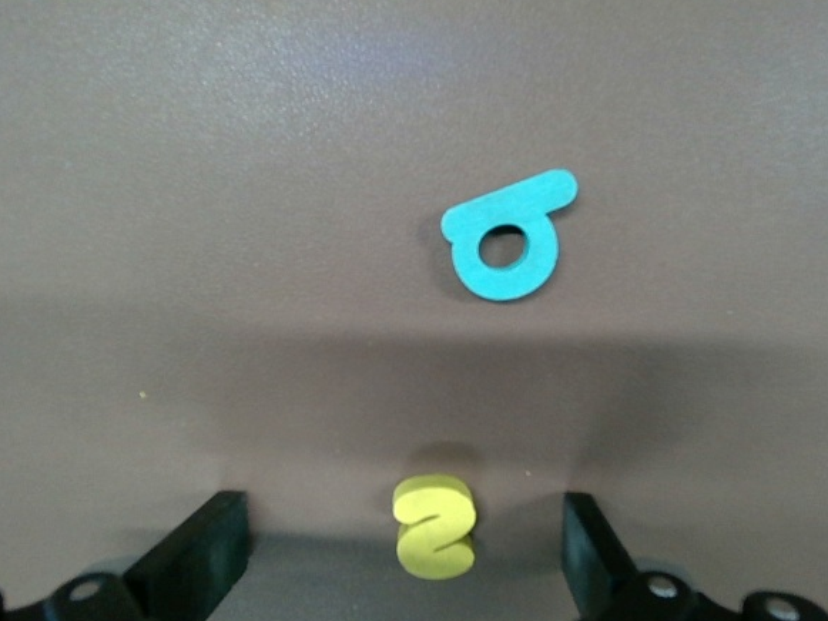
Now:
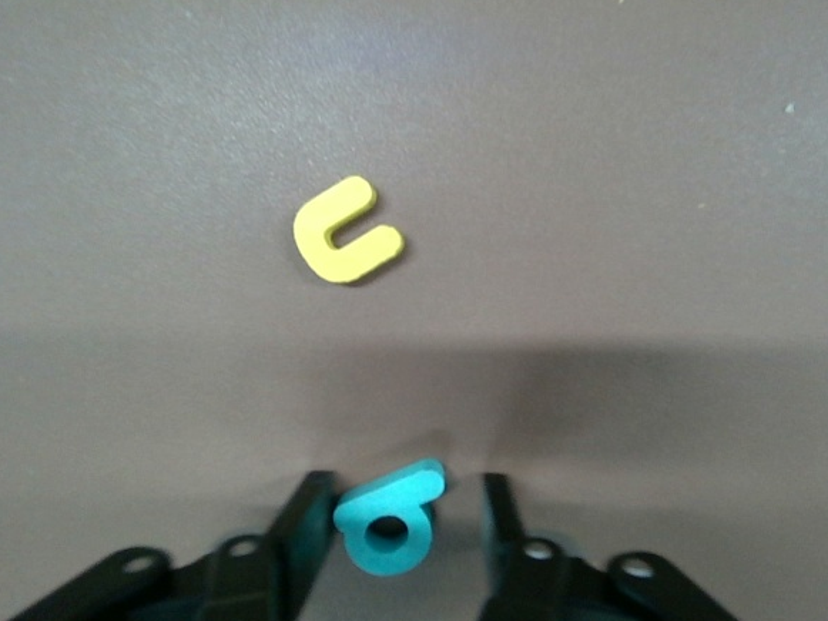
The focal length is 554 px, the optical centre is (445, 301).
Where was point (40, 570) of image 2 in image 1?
[78, 289]
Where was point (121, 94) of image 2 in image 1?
out of view
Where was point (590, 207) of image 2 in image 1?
out of view
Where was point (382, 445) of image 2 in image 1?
[497, 151]
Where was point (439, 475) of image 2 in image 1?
[570, 177]
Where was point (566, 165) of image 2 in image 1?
out of view
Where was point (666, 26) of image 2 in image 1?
out of view
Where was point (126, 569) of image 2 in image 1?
on the gripper
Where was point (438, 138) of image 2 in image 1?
out of view
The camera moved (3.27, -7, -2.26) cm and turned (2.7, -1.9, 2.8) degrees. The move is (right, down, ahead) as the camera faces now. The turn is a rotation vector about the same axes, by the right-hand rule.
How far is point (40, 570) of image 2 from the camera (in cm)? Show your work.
Same point in image 1: (78, 289)
Lens distortion: small
Corrected for the turn = (78, 289) rotated by (-2.7, 1.9, -2.8) degrees = (104, 332)
Disparity in y = 332 − 570 = -238 px
Pixels from centre = 332 − 301 = 31 px
Depth = (focal length × move down − pixels from centre × move ahead) ÷ disparity = (554 × (-7) − 31 × (-2.26)) ÷ (-238) = (-3878 − (-70.06)) ÷ (-238) = -3807.94 ÷ (-238) = 16.0 cm
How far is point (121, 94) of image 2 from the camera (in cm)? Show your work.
Same point in image 1: out of view, so can't triangulate
Depth ≈ 14.6 cm
